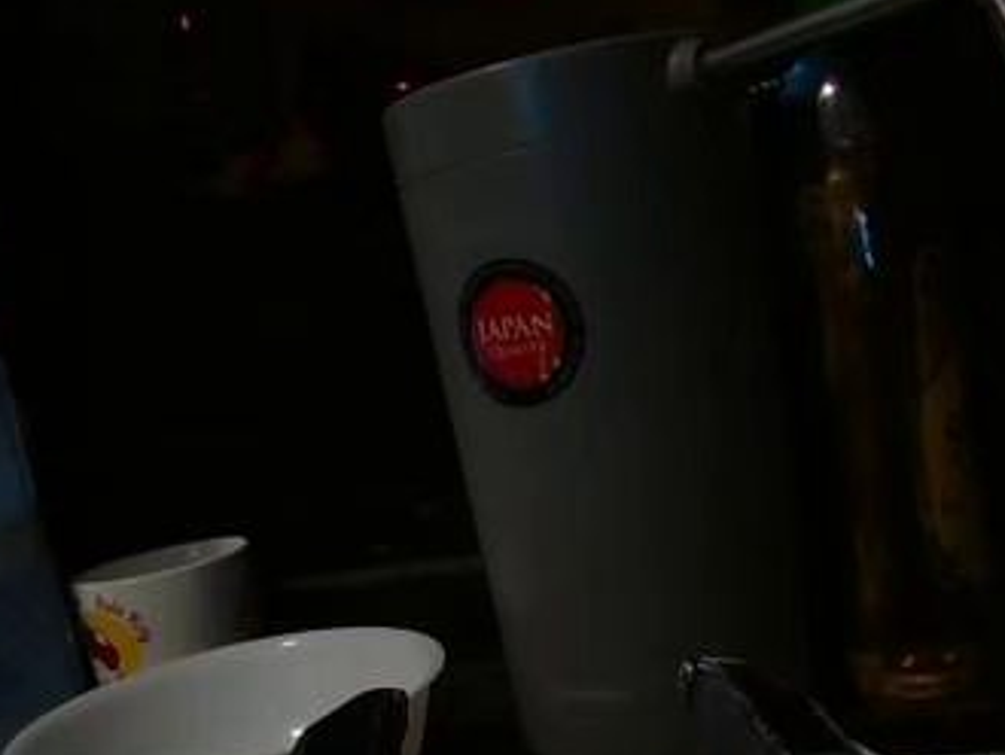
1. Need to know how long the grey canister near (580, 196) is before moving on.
20.8 centimeters
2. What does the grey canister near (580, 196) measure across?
11.2 centimeters
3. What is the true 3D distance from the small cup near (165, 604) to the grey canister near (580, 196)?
28.5 centimeters
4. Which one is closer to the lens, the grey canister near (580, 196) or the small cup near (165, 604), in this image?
The grey canister
